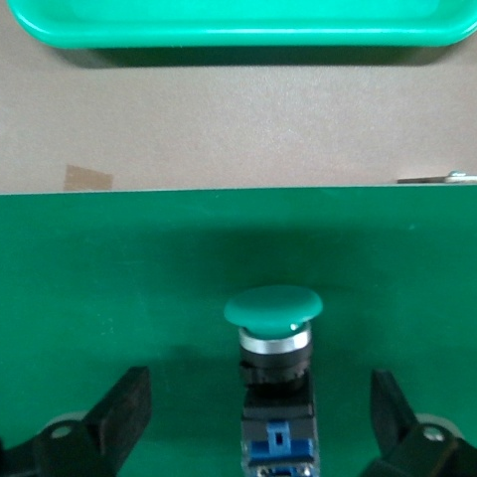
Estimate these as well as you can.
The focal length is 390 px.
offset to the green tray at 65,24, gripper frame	Left by 109 mm, up by 170 mm and forward by 62 mm
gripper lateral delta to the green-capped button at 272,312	Right by 4 mm
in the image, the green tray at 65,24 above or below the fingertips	Above
